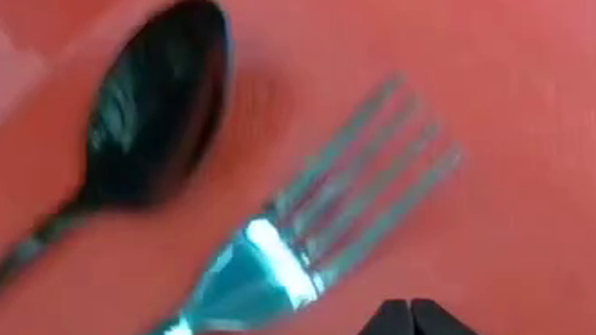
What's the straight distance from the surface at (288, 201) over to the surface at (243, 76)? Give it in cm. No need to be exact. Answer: 4 centimetres.
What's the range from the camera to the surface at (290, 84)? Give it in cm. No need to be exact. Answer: 15 centimetres.
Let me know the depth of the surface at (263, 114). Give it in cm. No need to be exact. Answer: 15 centimetres.
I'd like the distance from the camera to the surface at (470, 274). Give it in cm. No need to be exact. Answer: 12 centimetres.
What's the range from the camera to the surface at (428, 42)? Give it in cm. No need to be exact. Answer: 14 centimetres.
